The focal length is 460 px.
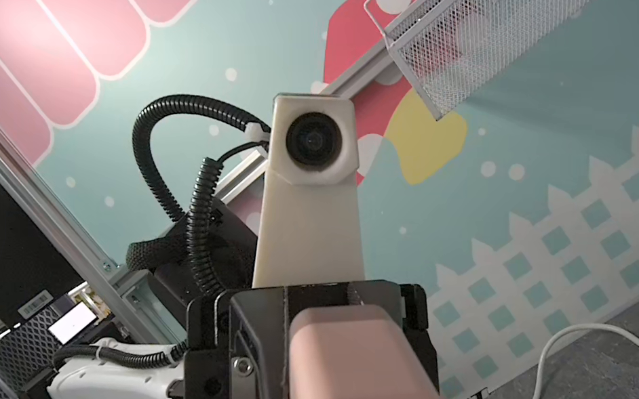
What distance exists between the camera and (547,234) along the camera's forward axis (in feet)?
1.950

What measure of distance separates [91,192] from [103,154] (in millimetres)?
59

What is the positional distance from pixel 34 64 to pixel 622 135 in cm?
80.3

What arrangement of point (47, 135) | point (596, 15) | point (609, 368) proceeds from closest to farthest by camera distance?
point (609, 368) < point (596, 15) < point (47, 135)

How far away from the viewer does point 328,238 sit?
0.198 meters

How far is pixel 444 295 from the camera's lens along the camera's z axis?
0.643 m

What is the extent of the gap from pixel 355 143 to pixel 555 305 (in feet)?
1.851

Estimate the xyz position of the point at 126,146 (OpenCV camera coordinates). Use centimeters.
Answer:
(-27.4, -7.0, 69.1)

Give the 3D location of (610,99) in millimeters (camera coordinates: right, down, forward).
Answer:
(367, -118, 543)

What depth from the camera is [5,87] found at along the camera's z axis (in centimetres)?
70.9

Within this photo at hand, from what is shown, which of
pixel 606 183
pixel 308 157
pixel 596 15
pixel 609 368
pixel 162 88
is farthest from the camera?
pixel 162 88

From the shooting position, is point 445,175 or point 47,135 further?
point 47,135

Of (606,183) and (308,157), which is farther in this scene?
(606,183)

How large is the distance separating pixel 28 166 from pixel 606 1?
2.696ft

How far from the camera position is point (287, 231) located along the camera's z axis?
0.643 feet

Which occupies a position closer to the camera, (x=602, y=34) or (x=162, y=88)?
(x=602, y=34)

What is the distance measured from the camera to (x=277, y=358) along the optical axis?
13.2 cm

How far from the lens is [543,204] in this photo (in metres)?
0.587

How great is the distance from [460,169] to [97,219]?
1.779 ft

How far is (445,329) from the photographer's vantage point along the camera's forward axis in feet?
2.146

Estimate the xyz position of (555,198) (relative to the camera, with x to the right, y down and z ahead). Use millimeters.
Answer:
(318, -1, 582)

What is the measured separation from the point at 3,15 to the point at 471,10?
64.0 centimetres

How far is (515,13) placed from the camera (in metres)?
0.410
